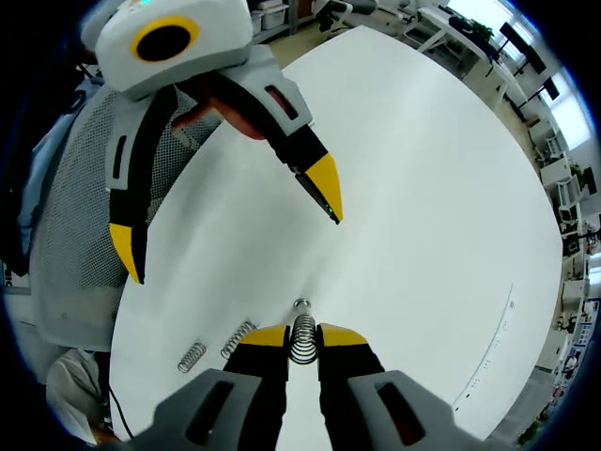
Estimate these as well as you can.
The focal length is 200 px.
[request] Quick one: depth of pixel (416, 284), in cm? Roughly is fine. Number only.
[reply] 21
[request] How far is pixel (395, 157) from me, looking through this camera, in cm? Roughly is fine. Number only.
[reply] 23
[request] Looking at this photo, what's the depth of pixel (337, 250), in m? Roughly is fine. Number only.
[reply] 0.21
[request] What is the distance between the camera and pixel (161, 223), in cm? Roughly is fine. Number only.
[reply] 20
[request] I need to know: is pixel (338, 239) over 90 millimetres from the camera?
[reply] Yes.
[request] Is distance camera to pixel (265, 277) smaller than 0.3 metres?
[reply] Yes.
